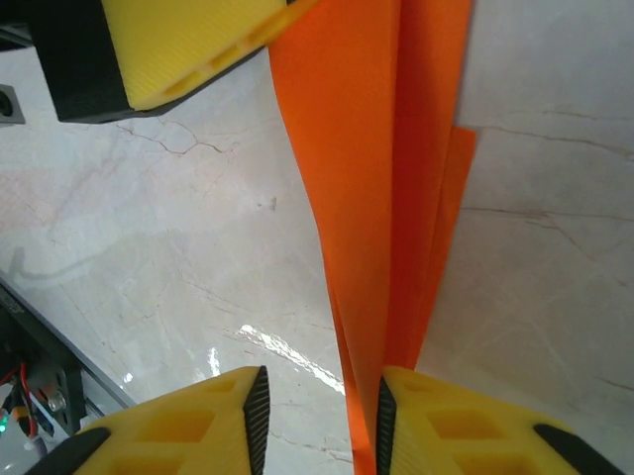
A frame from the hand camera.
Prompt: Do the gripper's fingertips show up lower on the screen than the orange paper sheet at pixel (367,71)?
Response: Yes.

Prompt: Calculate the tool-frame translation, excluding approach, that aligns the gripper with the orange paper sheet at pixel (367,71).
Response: You'd move 1.0 centimetres right and 6.8 centimetres up.

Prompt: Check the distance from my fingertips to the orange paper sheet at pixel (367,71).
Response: It measures 7.3 centimetres.

